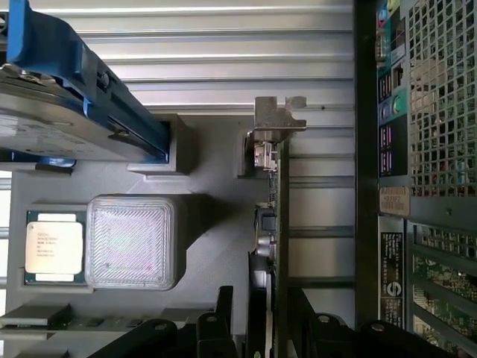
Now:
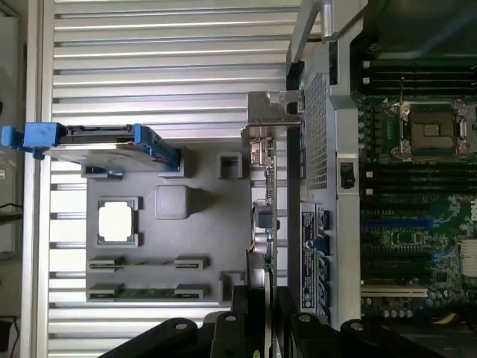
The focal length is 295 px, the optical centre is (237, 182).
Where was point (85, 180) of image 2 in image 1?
[8, 173]
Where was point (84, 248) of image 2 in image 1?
[4, 289]
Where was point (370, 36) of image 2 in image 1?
out of view
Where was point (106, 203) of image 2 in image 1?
[41, 216]
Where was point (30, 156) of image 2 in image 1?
out of view
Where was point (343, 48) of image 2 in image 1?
out of view
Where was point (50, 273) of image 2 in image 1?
out of view
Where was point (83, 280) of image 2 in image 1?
[0, 344]
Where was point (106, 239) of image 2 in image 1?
[38, 278]
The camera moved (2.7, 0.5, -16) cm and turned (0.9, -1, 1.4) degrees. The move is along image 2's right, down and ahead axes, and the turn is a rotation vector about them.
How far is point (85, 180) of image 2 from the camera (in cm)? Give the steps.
Match in image 1: (8, 173)
Lens distortion: small
Without the rotation = (8, 173) rotated by (-0.9, 1, -1.4) degrees = (16, 183)
Parallax in x = 16 - 85 = -69 px
Pixels from centre = 16 - 237 = -221 px
Depth = (focal length * move right - pixels from centre * move ahead) / parallax = (295 * 2.7 - (-221) * (-16)) / (-69) = (796.5 - 3536) / (-69) = -2739.5 / (-69) = 39.7 cm
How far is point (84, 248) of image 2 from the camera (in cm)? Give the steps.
Match in image 1: (4, 289)
Lens distortion: small
Without the rotation = (4, 289) rotated by (-0.9, 1, -1.4) degrees = (14, 298)
Parallax in x = 14 - 84 = -70 px
Pixels from centre = 14 - 237 = -223 px
Depth = (focal length * move right - pixels from centre * move ahead) / parallax = (295 * 2.7 - (-223) * (-16)) / (-70) = (796.5 - 3568) / (-70) = -2771.5 / (-70) = 39.6 cm
